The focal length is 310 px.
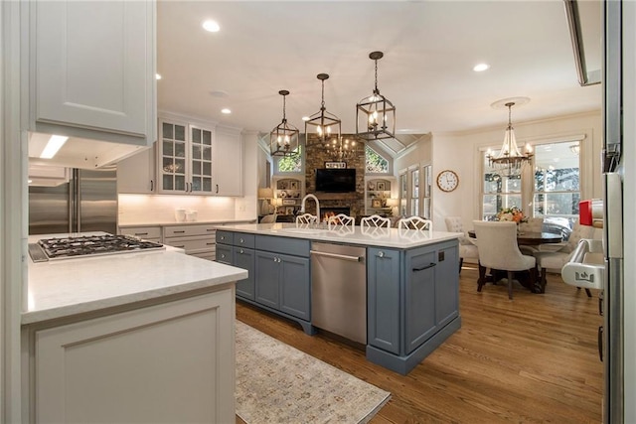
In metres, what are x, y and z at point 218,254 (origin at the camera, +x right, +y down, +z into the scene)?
(-1.23, 0.53, 3.80)

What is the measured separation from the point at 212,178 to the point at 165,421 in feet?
15.7

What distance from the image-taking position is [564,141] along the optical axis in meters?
5.09

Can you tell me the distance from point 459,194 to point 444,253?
162 inches

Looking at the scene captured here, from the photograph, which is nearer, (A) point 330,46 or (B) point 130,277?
(B) point 130,277

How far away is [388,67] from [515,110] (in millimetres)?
2728

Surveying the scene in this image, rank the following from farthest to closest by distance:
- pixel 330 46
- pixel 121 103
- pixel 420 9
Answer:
pixel 330 46, pixel 420 9, pixel 121 103

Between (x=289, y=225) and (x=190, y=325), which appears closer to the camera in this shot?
(x=190, y=325)

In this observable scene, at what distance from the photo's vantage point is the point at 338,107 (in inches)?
183

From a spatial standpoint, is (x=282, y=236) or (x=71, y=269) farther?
(x=282, y=236)

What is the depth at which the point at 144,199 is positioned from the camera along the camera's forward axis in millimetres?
4988

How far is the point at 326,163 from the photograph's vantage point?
436 inches

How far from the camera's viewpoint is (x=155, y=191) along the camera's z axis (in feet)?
15.6

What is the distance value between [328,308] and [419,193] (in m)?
6.08

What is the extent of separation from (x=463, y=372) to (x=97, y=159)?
8.61ft

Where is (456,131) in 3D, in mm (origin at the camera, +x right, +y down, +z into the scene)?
(2775, -1612, 6168)

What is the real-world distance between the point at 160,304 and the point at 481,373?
6.89 ft

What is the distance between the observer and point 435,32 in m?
2.62

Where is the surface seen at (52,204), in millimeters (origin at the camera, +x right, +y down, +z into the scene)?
(-2911, -87, 3373)

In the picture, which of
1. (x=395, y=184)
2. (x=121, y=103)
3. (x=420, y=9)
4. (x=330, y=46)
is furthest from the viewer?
(x=395, y=184)

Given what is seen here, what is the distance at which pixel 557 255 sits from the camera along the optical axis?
3.95 metres

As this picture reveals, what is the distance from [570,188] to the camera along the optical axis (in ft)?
16.7

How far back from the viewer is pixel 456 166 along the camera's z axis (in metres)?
6.24
